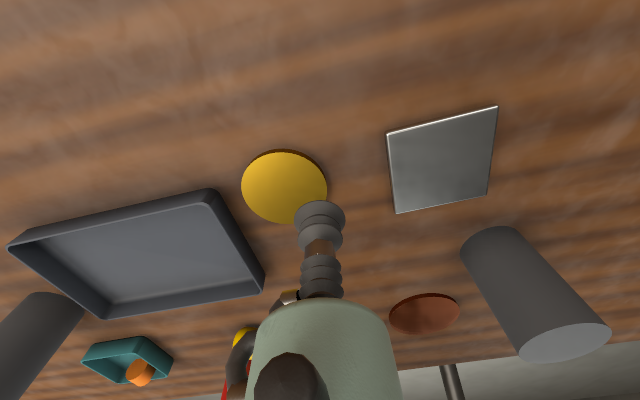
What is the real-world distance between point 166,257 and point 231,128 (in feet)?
0.602

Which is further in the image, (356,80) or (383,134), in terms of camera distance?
(383,134)

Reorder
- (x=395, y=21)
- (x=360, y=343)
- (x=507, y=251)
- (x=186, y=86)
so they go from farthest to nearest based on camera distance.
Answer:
(x=507, y=251), (x=186, y=86), (x=395, y=21), (x=360, y=343)

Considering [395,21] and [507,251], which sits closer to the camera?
[395,21]

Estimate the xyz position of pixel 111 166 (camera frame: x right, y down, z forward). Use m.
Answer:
(-0.188, -0.030, 0.233)

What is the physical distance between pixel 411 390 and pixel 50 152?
335.6 centimetres

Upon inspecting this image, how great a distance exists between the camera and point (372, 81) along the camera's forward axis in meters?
0.195

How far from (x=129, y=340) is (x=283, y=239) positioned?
0.323 m

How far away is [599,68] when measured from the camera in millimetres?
193

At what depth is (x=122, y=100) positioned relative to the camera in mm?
200

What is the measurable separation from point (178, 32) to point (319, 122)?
0.375 ft

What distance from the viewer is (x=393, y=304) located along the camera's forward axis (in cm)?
36.6

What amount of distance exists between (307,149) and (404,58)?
0.101 m

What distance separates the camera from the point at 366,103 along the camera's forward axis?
0.672ft

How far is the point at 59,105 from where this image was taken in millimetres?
202

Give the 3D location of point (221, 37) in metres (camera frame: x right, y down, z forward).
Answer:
(-0.068, -0.112, 0.178)

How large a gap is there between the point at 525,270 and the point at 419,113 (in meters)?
0.174

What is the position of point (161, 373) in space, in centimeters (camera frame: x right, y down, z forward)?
(-26.6, 29.1, 43.3)

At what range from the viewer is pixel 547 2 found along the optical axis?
0.556 ft

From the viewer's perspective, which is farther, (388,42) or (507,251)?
(507,251)

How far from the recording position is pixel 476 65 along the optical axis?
190 mm

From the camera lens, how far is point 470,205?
0.266 m

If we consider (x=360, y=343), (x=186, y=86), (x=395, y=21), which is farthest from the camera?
(x=186, y=86)
